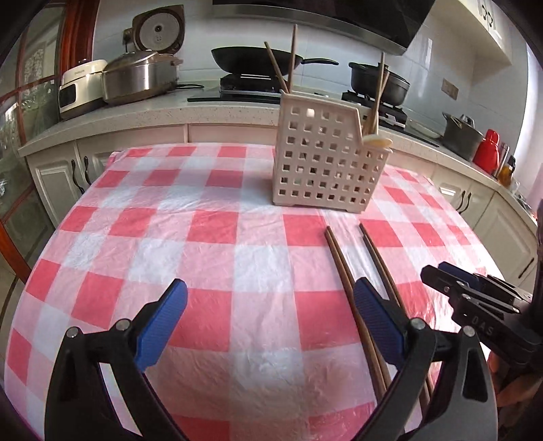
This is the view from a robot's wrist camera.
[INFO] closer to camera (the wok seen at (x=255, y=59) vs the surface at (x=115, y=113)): surface at (x=115, y=113)
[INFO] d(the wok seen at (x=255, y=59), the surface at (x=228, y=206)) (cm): 48.9
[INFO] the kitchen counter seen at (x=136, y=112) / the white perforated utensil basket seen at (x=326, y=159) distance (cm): 42.9
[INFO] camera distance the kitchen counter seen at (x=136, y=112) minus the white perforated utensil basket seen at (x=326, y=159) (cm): 11.7
